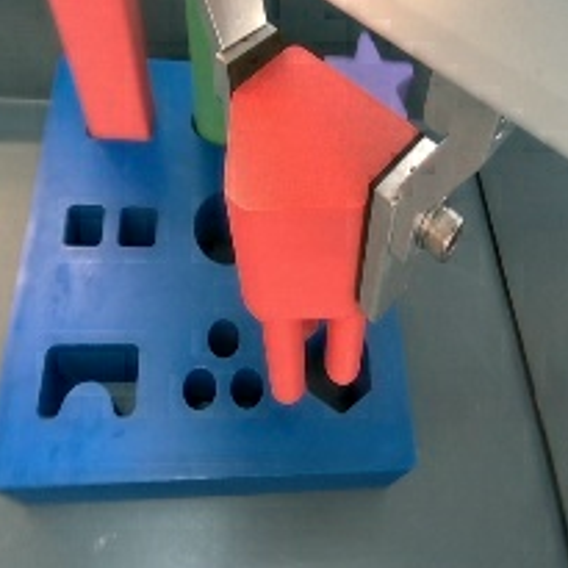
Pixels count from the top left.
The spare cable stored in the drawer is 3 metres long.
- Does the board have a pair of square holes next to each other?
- Yes, it does.
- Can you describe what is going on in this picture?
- A metal gripper is holding a red block with prongs on its underside above a blue board with holes of various shapes. Other pieces, including a red one, a green one and a purple star-shaped one, stand toward the back. The board rests on a grey surface.
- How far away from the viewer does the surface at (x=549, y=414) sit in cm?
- It's about 30.1cm away.
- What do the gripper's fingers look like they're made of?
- They look like they're made of metal.
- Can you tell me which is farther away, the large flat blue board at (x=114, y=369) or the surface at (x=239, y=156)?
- The farther one is the large flat blue board at (x=114, y=369).
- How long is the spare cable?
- The spare cable is 3 metres long.
